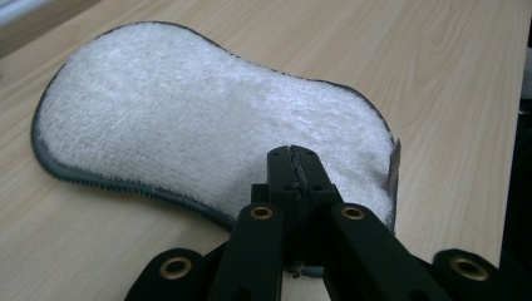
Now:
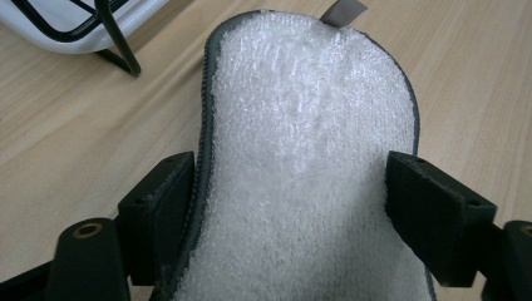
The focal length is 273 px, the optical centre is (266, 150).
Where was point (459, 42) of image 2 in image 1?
[322, 59]
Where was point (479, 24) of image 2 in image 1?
[343, 46]
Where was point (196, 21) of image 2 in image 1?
[70, 35]
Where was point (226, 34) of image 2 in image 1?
[86, 45]
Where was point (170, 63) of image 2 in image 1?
[33, 69]
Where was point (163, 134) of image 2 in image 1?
[8, 132]
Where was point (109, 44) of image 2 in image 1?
out of view
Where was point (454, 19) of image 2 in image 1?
[321, 41]
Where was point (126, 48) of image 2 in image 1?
out of view
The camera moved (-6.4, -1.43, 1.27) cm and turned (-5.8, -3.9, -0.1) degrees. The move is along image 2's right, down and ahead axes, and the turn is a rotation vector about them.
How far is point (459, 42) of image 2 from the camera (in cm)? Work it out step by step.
Same point in image 1: (322, 59)
Lens distortion: small
With the camera's turn undone = (322, 59) rotated by (5.8, 3.9, 0.1) degrees = (345, 25)
Disparity in x = 345 - 459 = -114 px
Pixels from centre = 345 - 266 = 79 px
Depth = (focal length * move right - pixels from centre * move ahead) / disparity = (273 * (-6.4) - 79 * 1.27) / (-114) = (-1747.2 - 100.33) / (-114) = -1847.53 / (-114) = 16.2 cm
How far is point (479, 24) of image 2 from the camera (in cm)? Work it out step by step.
Same point in image 1: (343, 46)
Lens distortion: small
With the camera's turn undone = (343, 46) rotated by (5.8, 3.9, 0.1) degrees = (368, 10)
Disparity in x = 368 - 479 = -111 px
Pixels from centre = 368 - 266 = 102 px
Depth = (focal length * move right - pixels from centre * move ahead) / disparity = (273 * (-6.4) - 102 * 1.27) / (-111) = (-1747.2 - 129.54) / (-111) = -1876.74 / (-111) = 16.9 cm
